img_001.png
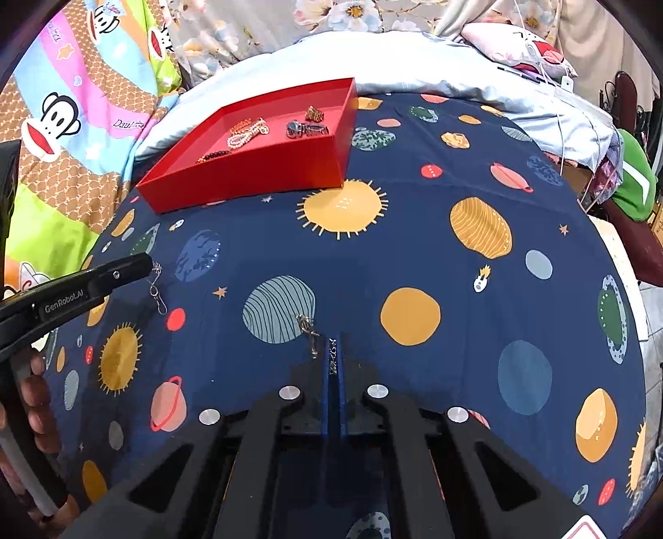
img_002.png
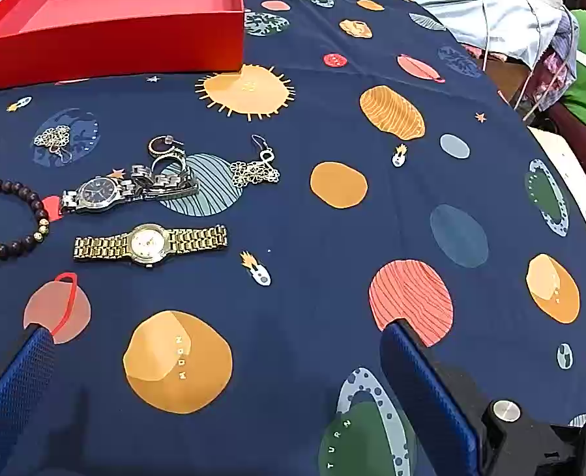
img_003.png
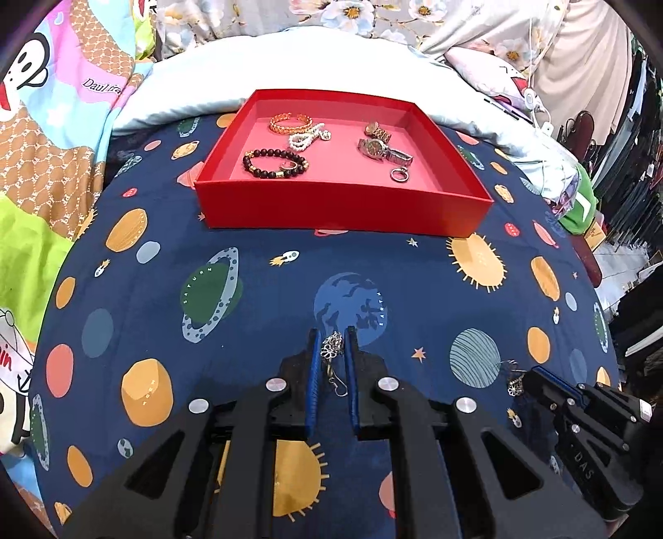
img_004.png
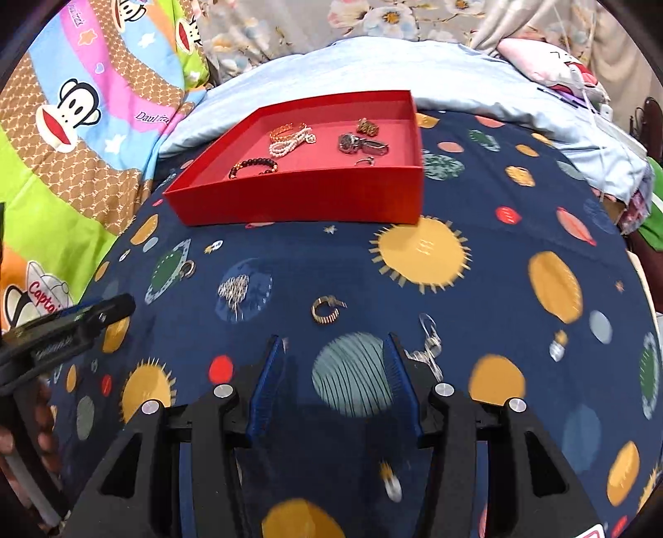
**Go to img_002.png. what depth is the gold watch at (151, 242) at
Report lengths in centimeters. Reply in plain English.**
It's 18.9 cm away.

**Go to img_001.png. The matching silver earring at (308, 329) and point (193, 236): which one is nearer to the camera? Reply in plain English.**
The nearer one is the matching silver earring at (308, 329).

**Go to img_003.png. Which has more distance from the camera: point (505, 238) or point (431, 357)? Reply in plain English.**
point (505, 238)

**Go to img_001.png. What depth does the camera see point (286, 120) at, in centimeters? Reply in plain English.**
The depth is 34.0 cm.

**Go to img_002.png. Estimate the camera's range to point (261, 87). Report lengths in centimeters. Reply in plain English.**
It's 27.9 cm away.

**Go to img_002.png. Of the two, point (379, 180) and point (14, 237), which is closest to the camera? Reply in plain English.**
It looks like point (14, 237) is nearer.

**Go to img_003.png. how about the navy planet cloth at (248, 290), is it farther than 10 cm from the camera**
yes

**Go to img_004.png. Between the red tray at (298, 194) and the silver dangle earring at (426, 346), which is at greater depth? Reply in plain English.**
The farther one is the red tray.

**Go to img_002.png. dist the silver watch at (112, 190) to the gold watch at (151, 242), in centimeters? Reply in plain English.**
About 4.3 cm.

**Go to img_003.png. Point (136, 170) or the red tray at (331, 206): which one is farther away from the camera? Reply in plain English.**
The more distant is point (136, 170).

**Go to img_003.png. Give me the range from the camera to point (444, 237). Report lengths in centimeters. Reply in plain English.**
21.7 cm.

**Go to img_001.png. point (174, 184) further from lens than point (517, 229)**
yes

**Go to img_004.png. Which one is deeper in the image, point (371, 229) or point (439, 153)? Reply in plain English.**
Point (439, 153) is the more distant one.

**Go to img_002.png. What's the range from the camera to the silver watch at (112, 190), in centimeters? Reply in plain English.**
The camera is 20.4 cm from the silver watch at (112, 190).

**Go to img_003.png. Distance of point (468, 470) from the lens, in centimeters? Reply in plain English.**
Estimated at 4.2 cm.

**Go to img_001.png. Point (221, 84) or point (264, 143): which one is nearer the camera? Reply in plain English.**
Point (264, 143), I think.

